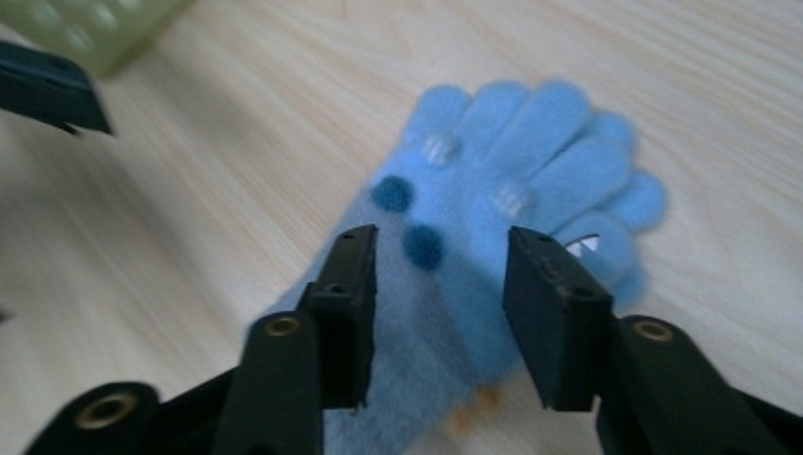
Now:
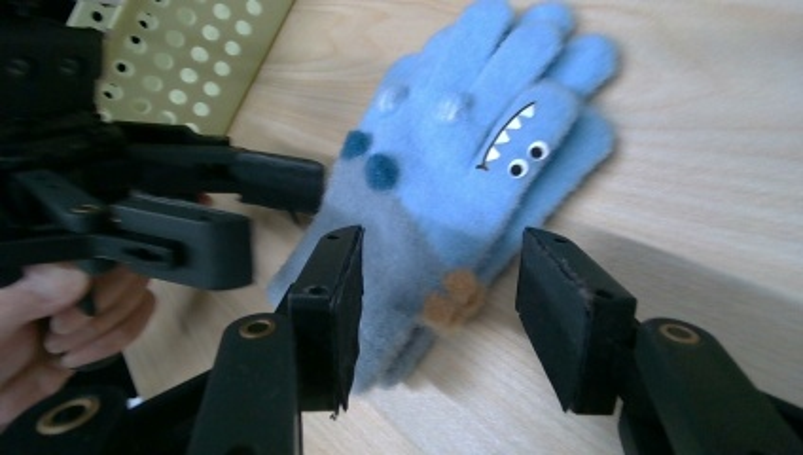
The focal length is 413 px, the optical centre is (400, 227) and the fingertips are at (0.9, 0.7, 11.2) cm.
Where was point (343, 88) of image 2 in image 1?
[347, 69]
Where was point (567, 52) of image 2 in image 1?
[629, 186]
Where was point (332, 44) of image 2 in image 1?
[342, 3]
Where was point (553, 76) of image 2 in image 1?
[612, 206]
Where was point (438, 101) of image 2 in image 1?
[499, 184]
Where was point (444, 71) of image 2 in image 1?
[508, 147]
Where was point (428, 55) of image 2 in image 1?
[487, 112]
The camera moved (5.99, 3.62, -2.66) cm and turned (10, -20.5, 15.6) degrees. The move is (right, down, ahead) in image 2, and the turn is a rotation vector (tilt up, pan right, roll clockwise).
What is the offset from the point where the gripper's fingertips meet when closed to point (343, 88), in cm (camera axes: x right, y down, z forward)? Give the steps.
In image 1: (347, 69)
Lens distortion: small
Without the rotation = (347, 69) rotated by (-10, 20.5, -15.6) degrees = (464, 146)
Parallax in x = 464 − 343 = 121 px
Pixels from centre = 464 − 400 = 64 px
Depth = (focal length × move right − pixels from centre × move ahead) / parallax = (413 × 5.99 − 64 × (-2.66)) / 121 = (2473.87 − (-170.24)) / 121 = 2644.11 / 121 = 21.9 cm
Right of the camera = (x − centre x) × depth / focal length = (343 − 400) × 21.9 / 413 = -3.0 cm
Down from the camera = (y − centre y) × depth / focal length = (88 − 227) × 21.9 / 413 = -7.4 cm
Offset = (right, down, depth) − fingertips = (-3.0, -7.4, 21.9) − (0.9, 0.7, 11.2) = (-3.9, -8.1, 10.7) cm
Is that point where the fingertips would close? no
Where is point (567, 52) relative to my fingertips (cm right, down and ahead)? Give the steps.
In image 1: (629, 186)
Lens distortion: small
Without the rotation = (629, 186) rotated by (-10, 20.5, -15.6) degrees = (855, 154)
Parallax in x = 855 − 567 = 288 px
Pixels from centre = 855 − 400 = 455 px
Depth = (focal length × move right − pixels from centre × move ahead) / parallax = (413 × 5.99 − 455 × (-2.66)) / 288 = (2473.87 − (-1210.3)) / 288 = 3684.17 / 288 = 12.8 cm
Right of the camera = (x − centre x) × depth / focal length = (567 − 400) × 12.8 / 413 = 5.2 cm
Down from the camera = (y − centre y) × depth / focal length = (52 − 227) × 12.8 / 413 = -5.4 cm
Offset = (right, down, depth) − fingertips = (5.2, -5.4, 12.8) − (0.9, 0.7, 11.2) = (4.3, -6.1, 1.6) cm
Is that point where the fingertips would close? no
